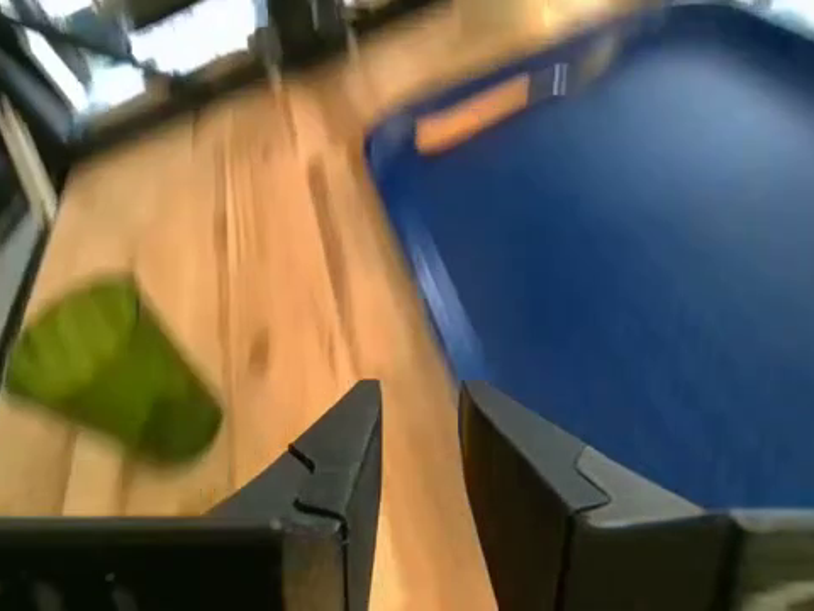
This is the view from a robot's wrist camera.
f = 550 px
L/R offset to the green cup from the tips? Answer in a sentence. Measured sideways from the fingers, the position of the green cup is 0.157 m left.
how far do the fingers have to go forward to get to the green cup
Answer in a sentence. In the gripper's forward direction, the gap from the tips to the green cup measures 0.163 m.
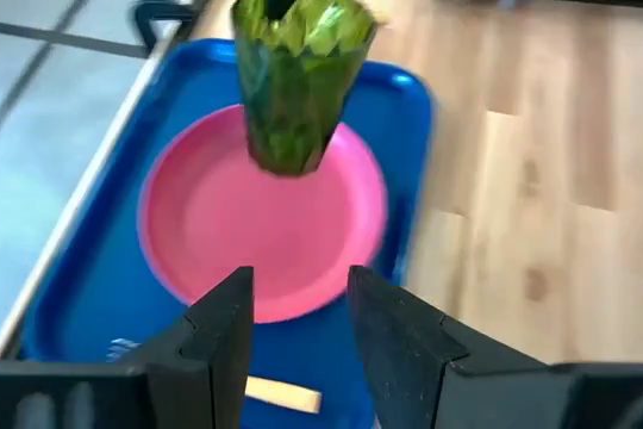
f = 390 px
L/R offset to the tray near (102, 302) from the tips? Answer in a sentence. Measured sideways from the fingers, the position of the tray is 0.192 m left.
how far do the fingers have to go forward to get to the tray
Answer in a sentence. In the gripper's forward direction, the gap from the tips to the tray measures 0.261 m.
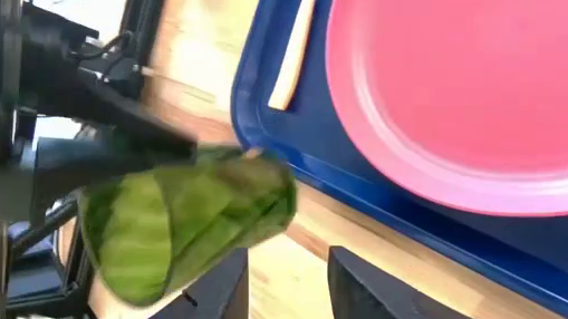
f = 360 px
how far do the fingers have to go forward to get to the tan handle
Answer in a sentence. In the gripper's forward direction, the gap from the tips to the tan handle measures 0.267 m.
